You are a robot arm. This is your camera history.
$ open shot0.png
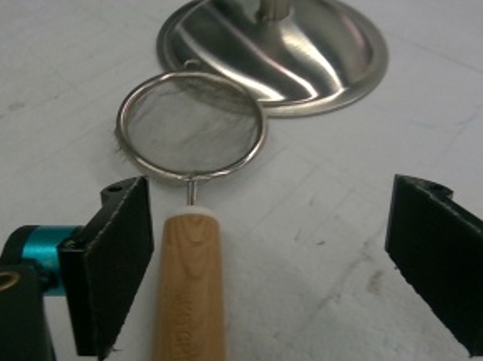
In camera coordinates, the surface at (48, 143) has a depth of 17.7 centimetres.
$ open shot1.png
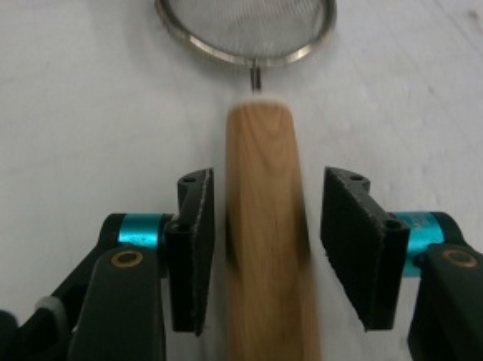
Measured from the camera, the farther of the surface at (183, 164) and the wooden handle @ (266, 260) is the surface at (183, 164).
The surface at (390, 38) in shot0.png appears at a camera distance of 24.1 centimetres.
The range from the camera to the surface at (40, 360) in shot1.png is 4.8 centimetres.
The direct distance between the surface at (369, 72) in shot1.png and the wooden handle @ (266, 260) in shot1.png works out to 10.0 centimetres.
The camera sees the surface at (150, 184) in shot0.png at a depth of 16.2 centimetres.
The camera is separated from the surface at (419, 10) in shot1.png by 16.6 centimetres.
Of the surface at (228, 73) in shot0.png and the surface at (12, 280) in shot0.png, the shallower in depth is the surface at (12, 280) in shot0.png.
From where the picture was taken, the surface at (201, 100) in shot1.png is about 13.7 centimetres away.
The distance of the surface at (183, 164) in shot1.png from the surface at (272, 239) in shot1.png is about 4.9 centimetres.
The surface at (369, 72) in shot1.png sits 14.8 centimetres from the camera.
